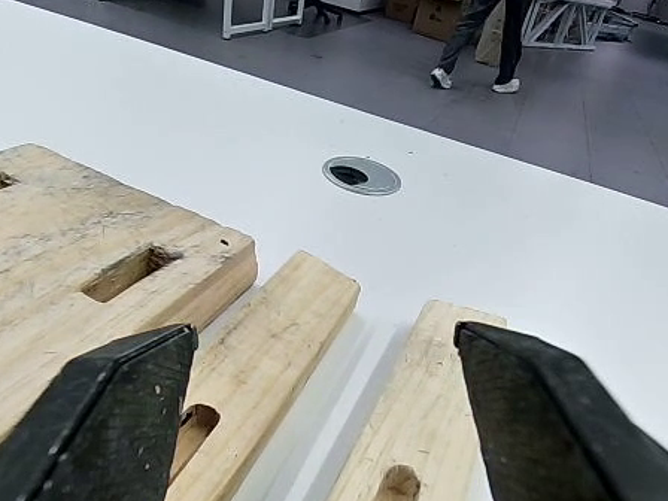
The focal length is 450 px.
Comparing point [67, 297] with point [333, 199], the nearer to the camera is point [67, 297].
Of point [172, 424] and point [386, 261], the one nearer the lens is point [172, 424].
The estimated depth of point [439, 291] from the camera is 24.1 centimeters.
